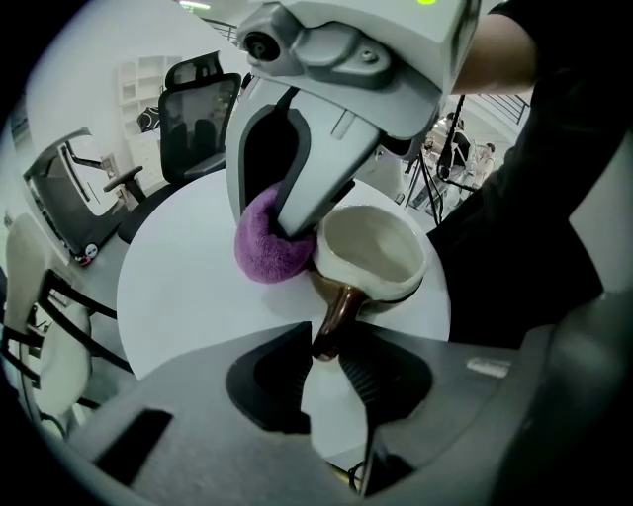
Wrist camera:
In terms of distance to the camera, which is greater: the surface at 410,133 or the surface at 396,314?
surface at 396,314

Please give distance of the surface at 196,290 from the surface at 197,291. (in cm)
0.2

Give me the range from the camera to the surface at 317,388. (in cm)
9.9

